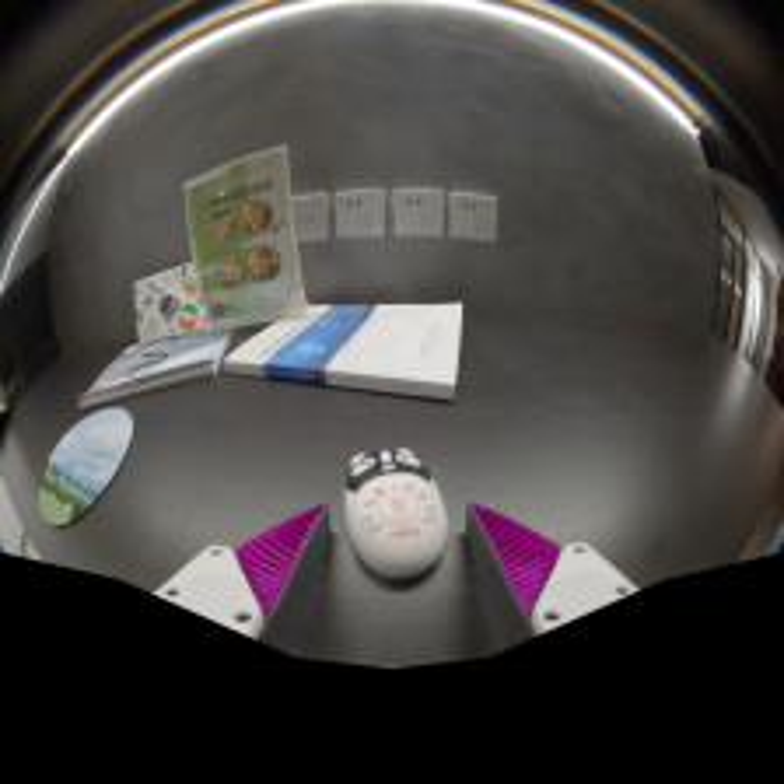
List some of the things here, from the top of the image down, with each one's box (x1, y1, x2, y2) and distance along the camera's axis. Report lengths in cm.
- green menu sign: [186, 147, 308, 329]; 42.3 cm
- white wall socket: [332, 189, 385, 238]; 47.4 cm
- white wall socket: [392, 189, 444, 238]; 47.6 cm
- white wall socket: [448, 192, 497, 242]; 47.6 cm
- white wall socket: [290, 192, 329, 242]; 47.0 cm
- white patterned card: [133, 262, 210, 343]; 50.1 cm
- gray book: [77, 332, 231, 410]; 40.5 cm
- white computer mouse: [346, 448, 448, 578]; 16.3 cm

